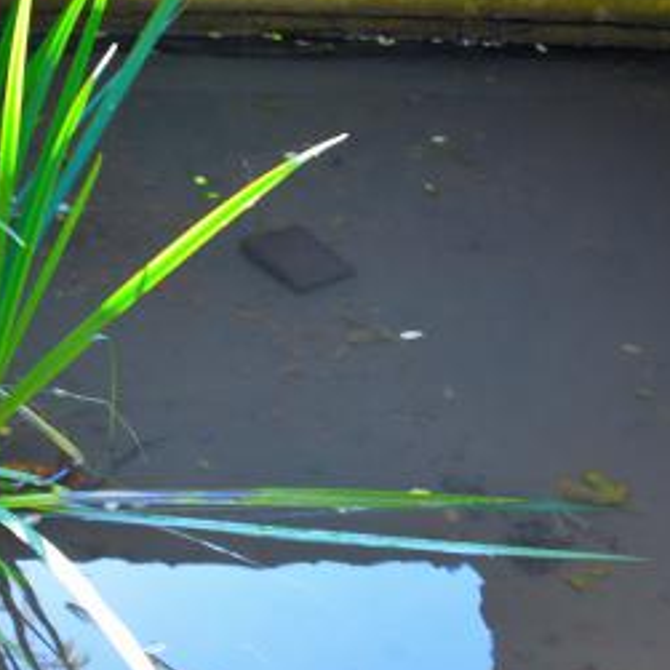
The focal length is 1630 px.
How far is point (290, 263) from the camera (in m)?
2.76
